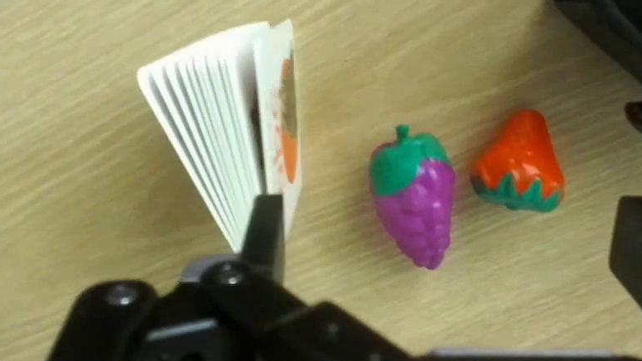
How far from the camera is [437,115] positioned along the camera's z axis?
1.063 ft

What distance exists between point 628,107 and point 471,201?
96 mm

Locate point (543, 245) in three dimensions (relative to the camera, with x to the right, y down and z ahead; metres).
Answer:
(0.126, 0.037, 0.343)

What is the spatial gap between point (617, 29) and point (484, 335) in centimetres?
20.0

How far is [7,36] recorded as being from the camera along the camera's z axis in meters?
0.324

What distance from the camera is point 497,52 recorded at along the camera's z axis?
1.018ft

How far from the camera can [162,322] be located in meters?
0.112

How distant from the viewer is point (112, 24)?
318mm

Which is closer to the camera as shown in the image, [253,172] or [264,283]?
[264,283]

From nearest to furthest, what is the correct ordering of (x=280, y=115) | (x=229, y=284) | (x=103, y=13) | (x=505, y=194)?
(x=229, y=284), (x=280, y=115), (x=505, y=194), (x=103, y=13)

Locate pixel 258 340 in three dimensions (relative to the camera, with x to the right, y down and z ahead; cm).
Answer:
(-1.0, 2.5, 9.9)

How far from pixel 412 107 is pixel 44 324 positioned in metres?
0.261

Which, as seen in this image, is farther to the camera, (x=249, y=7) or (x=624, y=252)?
(x=249, y=7)

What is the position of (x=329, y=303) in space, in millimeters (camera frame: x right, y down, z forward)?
(1, 20, 100)

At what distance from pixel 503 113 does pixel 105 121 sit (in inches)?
8.53

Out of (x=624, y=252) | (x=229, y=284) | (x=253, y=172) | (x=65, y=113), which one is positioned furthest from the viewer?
(x=65, y=113)

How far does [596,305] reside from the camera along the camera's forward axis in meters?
0.352

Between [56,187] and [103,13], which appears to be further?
[56,187]

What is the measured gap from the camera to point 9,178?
1.159 feet

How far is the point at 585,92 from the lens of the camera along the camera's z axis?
31.4 cm

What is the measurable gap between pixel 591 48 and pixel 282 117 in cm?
16.6

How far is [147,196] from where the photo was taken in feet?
1.153

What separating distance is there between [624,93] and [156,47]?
0.248m
